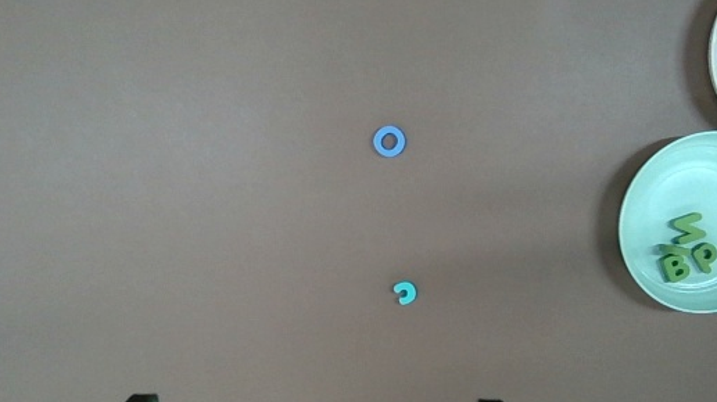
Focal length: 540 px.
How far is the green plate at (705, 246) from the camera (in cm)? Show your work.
Actual span ≈ 19.8 cm
Endpoints: (705, 132), (705, 312)
Span in pixels = 312 − 132 = 180 px
Depth = focal length × actual span / span in pixels = 540 × 19.8 / 180 = 59.4 cm
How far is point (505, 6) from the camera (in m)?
0.568
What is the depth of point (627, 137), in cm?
58.8
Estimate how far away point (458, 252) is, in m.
0.599
